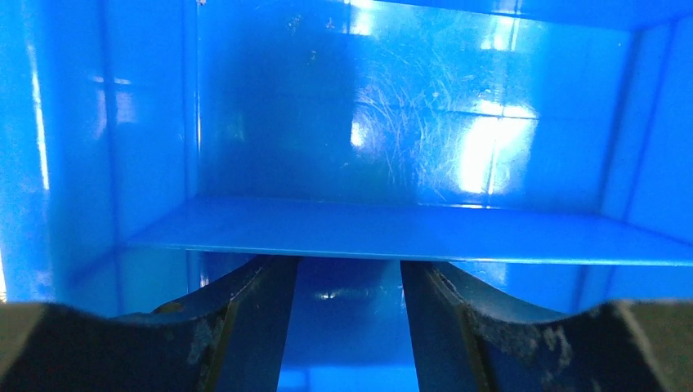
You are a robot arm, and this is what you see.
How far away does the spot at x=543, y=82 sit from the point where this was shot? Reply in plain English.
Roughly 15 cm.
From the camera's viewpoint, is the spot at x=298, y=352 closer in than the spot at x=391, y=222?
No.
Q: distance between the spot at x=604, y=37 and the spot at x=466, y=207? Reply in plain English.
I get 9 cm.
How far away from the viewer does the spot at x=480, y=64 sit? Reply in plain English.
Roughly 14 cm from the viewpoint.
How far do you reckon the spot at x=391, y=222 is from the spot at x=480, y=64? Reply in plain English.
Roughly 7 cm in a straight line.
distance from camera to the spot at x=466, y=207? Reply in plain English.
Roughly 16 cm.
